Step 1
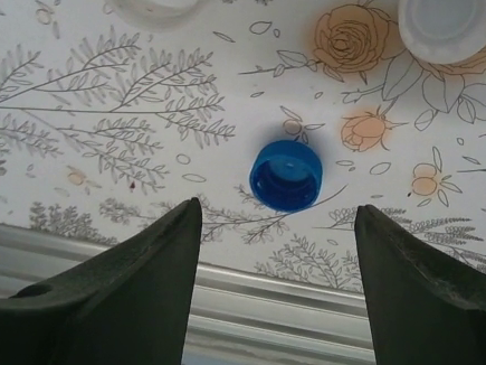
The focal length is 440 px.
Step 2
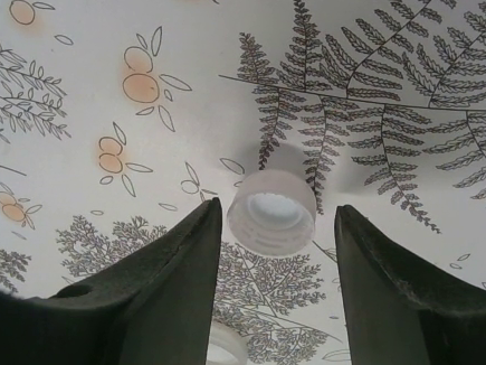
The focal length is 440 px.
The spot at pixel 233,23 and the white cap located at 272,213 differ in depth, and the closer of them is the spot at pixel 233,23.
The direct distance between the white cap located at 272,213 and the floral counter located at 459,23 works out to 0.08 meters.
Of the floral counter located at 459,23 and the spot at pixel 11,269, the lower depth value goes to the floral counter located at 459,23.
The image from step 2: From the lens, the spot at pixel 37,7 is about 0.14 meters away.
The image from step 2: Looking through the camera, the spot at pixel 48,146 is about 0.17 meters away.
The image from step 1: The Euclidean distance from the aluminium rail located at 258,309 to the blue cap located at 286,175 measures 0.11 meters.
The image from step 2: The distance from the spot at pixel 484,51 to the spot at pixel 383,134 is 0.04 meters.
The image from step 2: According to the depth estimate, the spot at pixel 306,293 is 0.19 meters from the camera.
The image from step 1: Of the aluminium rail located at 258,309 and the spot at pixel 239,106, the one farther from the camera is the aluminium rail located at 258,309.
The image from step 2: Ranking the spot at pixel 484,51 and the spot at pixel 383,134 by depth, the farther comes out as the spot at pixel 383,134.
